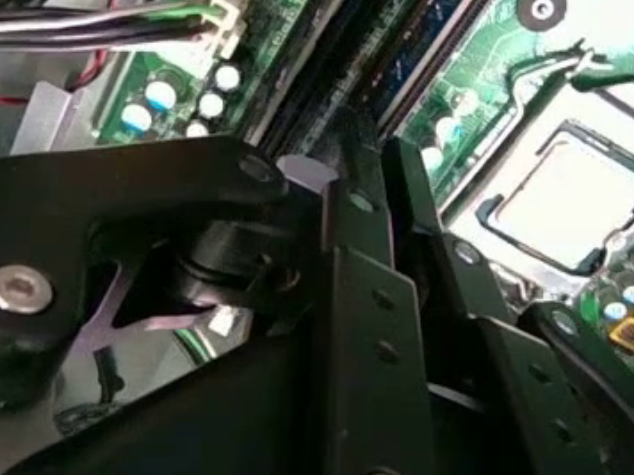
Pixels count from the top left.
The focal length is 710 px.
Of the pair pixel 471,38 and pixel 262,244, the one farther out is pixel 471,38.
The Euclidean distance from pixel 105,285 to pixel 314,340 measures 0.033 m.
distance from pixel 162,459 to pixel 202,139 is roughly 0.062 m
